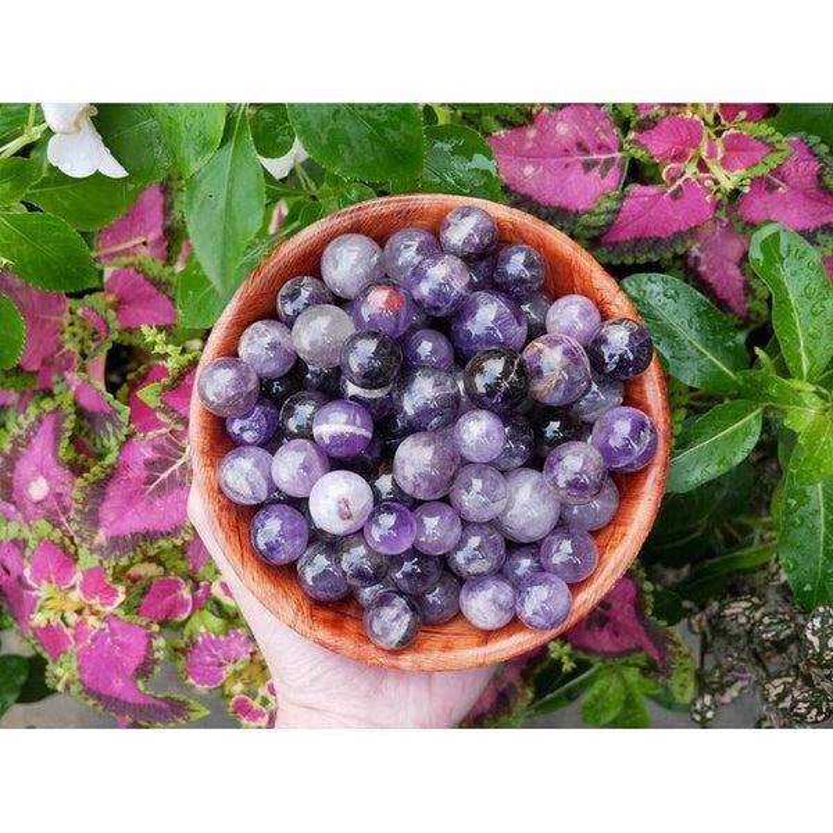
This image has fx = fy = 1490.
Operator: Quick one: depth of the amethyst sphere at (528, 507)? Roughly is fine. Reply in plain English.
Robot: The camera is 49 cm from the amethyst sphere at (528, 507).
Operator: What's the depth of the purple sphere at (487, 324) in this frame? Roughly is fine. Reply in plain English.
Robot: I'd say 49 cm.
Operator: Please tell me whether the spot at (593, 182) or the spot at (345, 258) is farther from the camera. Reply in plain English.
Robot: The spot at (593, 182), it's more distant.
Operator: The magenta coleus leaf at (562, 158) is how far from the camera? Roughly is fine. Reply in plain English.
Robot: It's about 58 cm away.
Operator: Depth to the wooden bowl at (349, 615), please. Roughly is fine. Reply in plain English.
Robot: Roughly 51 cm.
